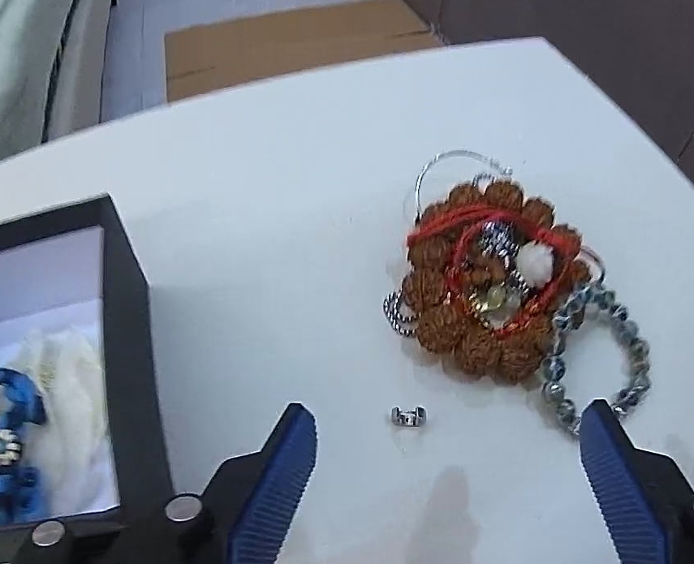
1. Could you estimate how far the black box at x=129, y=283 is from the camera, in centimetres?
18.3 cm.
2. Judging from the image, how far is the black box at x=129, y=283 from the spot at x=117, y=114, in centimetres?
100.0 cm.
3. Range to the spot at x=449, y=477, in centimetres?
17.4 cm.
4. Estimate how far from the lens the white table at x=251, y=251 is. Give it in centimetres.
23.3 cm.
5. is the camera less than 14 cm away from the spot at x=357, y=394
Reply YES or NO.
NO.
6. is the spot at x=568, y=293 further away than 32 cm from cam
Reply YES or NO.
NO.
